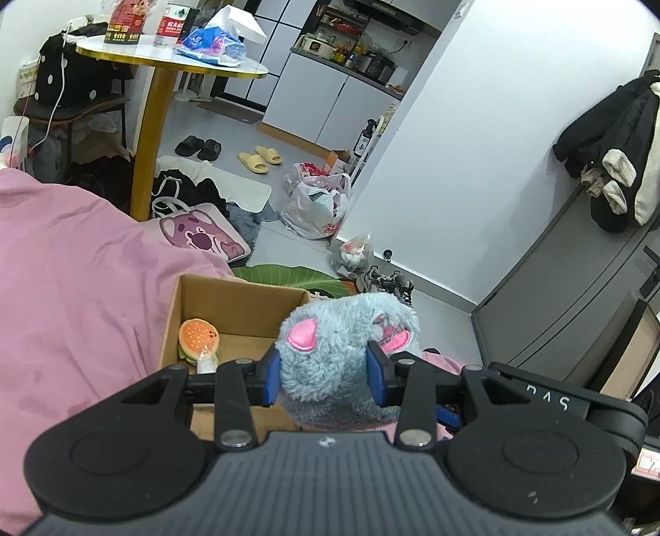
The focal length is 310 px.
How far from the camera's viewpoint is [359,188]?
1.36m

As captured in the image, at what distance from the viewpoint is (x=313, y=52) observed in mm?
1879

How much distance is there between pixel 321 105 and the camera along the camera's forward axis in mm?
2137

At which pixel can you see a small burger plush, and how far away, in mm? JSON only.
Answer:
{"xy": [198, 340], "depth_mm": 321}

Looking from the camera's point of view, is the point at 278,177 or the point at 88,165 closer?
the point at 88,165

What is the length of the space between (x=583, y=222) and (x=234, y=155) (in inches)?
79.50

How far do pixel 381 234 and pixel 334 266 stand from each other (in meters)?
0.28

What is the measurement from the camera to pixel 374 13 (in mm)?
1841

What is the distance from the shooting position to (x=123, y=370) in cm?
28.4

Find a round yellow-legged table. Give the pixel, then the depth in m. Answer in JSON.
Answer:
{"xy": [165, 66], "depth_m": 0.436}

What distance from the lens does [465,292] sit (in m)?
1.58

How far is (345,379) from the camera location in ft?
0.43

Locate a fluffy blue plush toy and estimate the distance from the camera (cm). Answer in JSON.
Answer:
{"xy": [338, 342], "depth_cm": 13.4}

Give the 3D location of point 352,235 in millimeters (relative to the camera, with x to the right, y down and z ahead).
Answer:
(128, -191, 1449)

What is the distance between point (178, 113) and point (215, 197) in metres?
1.43

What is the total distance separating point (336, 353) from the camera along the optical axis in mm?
132

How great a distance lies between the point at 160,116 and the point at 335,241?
952 mm

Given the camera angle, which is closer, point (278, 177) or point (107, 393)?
point (107, 393)

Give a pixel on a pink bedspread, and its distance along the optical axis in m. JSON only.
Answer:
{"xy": [74, 280], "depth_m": 0.315}

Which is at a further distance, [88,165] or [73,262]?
[88,165]

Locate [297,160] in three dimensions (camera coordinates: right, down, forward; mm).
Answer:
(-202, -833, 2108)

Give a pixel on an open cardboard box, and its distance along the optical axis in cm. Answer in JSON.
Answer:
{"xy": [198, 297], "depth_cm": 33.8}
